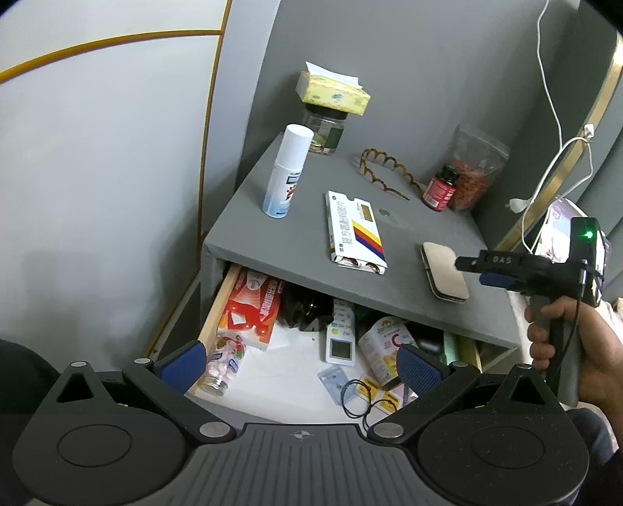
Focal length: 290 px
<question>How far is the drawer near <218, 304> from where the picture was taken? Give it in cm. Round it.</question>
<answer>38 cm</answer>
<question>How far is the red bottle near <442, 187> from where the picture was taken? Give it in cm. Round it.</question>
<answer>57 cm</answer>
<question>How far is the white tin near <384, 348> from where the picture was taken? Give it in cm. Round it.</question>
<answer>42 cm</answer>
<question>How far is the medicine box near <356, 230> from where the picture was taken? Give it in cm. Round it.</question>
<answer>43 cm</answer>
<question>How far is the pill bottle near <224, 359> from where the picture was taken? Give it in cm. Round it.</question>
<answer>37 cm</answer>
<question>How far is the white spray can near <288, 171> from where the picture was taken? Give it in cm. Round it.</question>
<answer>35 cm</answer>
